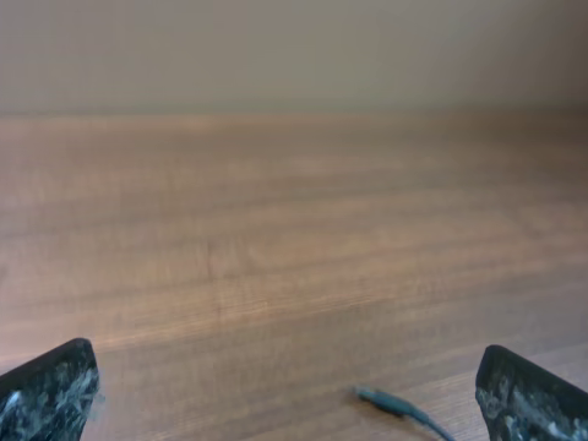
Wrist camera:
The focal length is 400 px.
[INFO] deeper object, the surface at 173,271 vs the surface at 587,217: the surface at 587,217
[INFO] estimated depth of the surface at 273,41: 23 inches
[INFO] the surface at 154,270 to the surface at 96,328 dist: 3 inches
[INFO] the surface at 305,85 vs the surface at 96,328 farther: the surface at 305,85
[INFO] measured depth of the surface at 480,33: 26 inches
